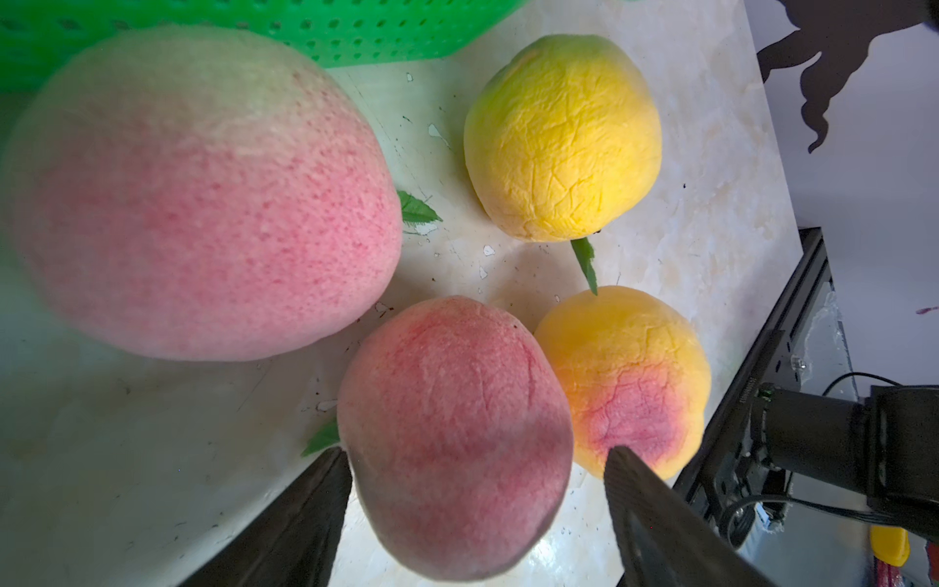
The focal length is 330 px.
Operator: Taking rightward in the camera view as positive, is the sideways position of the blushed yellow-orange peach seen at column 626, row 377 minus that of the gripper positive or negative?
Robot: positive
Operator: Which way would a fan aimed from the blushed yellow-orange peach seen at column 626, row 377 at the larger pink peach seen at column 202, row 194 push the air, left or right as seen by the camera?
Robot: left
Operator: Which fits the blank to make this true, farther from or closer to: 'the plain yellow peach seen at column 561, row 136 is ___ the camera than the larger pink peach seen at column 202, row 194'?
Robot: farther from
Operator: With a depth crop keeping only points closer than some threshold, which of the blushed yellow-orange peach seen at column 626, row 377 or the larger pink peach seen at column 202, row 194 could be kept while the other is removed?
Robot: the larger pink peach
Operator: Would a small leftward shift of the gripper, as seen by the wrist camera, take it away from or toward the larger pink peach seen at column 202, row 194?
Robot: toward
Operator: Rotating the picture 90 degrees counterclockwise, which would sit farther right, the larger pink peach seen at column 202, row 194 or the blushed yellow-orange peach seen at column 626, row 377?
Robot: the blushed yellow-orange peach
